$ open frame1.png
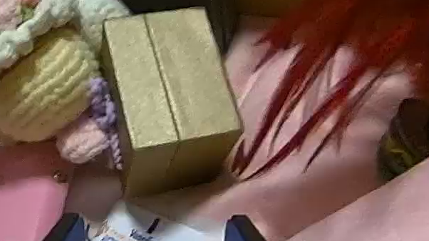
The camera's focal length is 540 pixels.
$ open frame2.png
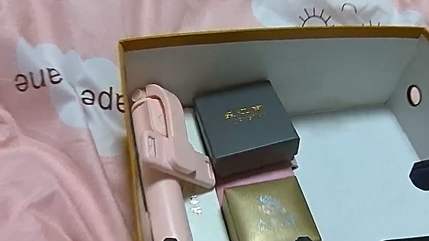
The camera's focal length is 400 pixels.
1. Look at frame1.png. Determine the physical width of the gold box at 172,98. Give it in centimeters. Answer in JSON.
{"value_cm": 4.3}
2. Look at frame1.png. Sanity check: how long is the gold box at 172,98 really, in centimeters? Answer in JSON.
{"value_cm": 7.4}
